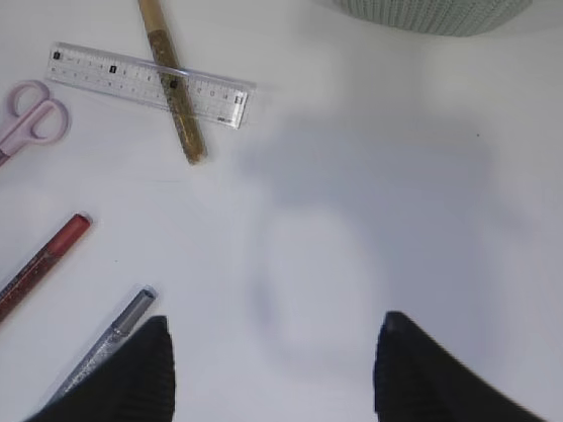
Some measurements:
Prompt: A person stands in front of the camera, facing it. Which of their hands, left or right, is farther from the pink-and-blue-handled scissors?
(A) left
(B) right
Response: (A)

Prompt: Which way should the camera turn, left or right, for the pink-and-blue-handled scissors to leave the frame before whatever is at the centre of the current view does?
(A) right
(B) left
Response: (A)

